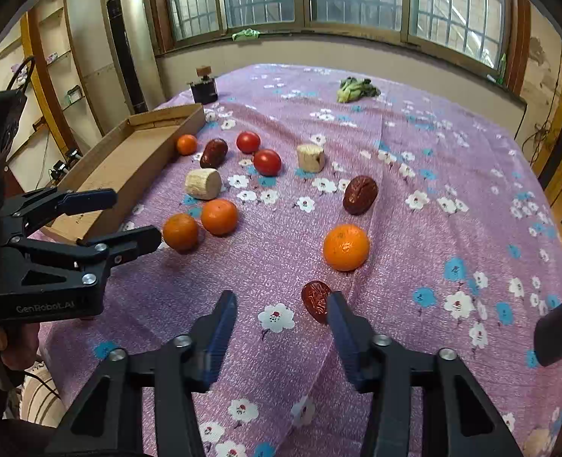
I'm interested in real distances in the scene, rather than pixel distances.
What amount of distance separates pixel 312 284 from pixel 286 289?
0.023 metres

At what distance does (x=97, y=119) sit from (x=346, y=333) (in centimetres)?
234.9

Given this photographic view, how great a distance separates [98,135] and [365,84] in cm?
219.0

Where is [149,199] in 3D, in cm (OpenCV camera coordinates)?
(-16.2, -3.6, 25.2)

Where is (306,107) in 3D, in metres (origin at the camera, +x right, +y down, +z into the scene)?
(0.048, -0.228, 0.395)

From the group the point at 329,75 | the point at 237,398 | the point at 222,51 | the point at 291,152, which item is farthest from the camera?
the point at 222,51

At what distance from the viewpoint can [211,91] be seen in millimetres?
443

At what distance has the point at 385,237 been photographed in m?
0.198

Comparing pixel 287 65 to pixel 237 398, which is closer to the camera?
pixel 237 398

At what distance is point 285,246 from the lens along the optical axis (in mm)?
198

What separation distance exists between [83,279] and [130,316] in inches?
4.24

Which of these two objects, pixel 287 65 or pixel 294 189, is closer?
pixel 294 189

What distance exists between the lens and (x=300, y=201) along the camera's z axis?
9.16 inches

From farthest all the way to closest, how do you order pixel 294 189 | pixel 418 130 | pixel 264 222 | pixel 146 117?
pixel 146 117
pixel 418 130
pixel 294 189
pixel 264 222

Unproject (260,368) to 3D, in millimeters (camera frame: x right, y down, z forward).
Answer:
(-14, 93, 136)

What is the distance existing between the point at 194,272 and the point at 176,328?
0.051m

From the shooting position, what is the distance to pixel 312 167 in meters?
0.256

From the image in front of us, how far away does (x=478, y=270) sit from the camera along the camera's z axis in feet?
0.542

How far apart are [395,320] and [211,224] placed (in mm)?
169

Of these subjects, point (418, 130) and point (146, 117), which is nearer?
point (418, 130)

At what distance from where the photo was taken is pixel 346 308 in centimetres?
9.8

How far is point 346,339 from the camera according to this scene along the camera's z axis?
0.271ft

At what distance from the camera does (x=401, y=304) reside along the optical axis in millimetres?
157
